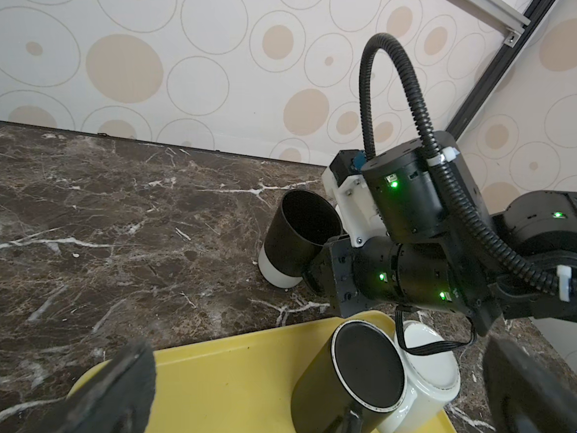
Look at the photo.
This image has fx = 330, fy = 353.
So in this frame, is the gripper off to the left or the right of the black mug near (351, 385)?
Left.
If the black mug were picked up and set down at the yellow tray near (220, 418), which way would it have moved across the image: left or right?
Left.
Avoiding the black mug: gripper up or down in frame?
Up.
